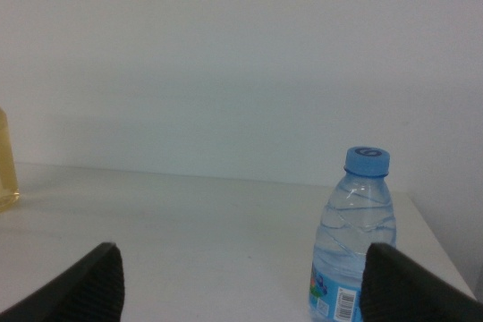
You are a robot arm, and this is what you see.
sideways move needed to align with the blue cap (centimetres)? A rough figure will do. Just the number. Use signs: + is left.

-10

